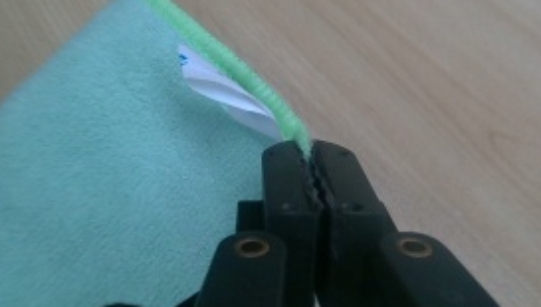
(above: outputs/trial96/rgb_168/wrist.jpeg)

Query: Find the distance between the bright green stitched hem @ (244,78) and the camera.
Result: 16.6 cm
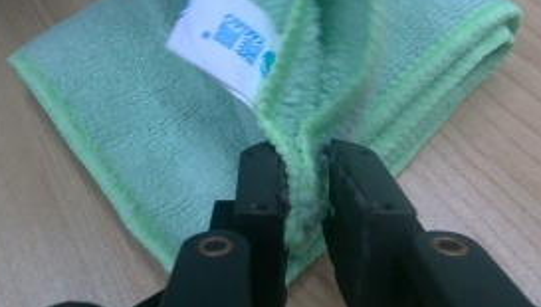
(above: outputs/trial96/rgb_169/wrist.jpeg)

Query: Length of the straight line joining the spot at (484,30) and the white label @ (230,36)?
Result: 7.4 cm
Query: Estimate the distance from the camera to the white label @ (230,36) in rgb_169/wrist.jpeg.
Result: 9.4 cm
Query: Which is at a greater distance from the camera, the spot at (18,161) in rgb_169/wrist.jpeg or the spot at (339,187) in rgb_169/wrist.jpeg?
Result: the spot at (18,161) in rgb_169/wrist.jpeg
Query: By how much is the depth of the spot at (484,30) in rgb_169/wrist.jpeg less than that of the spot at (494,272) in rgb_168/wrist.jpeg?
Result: 2.0 cm
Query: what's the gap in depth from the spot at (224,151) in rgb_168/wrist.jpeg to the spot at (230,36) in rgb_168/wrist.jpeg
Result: 2.5 cm
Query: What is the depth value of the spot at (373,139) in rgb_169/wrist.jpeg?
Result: 10.3 cm
